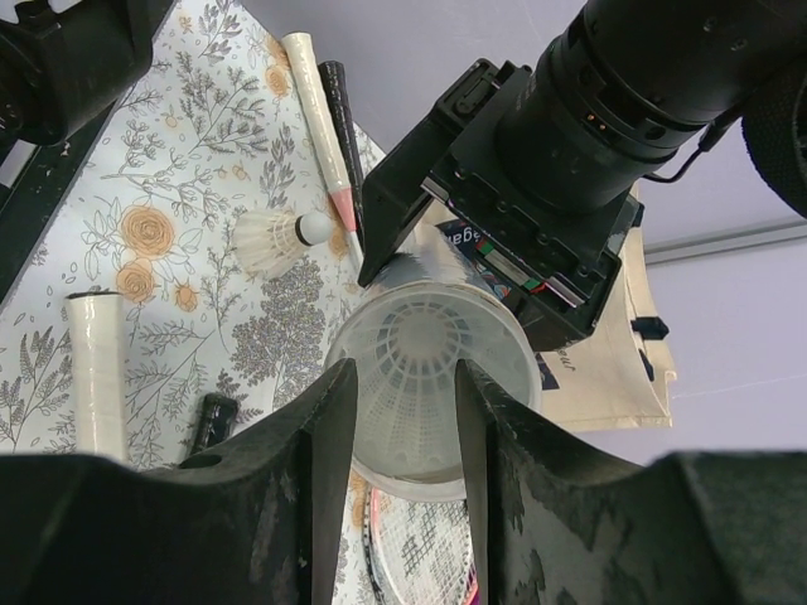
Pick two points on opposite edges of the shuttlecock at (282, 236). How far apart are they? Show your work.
True span ≈ 5.8 cm
Opposite edges: (281, 275), (283, 212)
Apparent span = √((283 - 281)² + (275 - 212)²) = 63 px
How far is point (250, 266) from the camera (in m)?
0.43
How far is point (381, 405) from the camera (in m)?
0.18
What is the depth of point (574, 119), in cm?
16.1
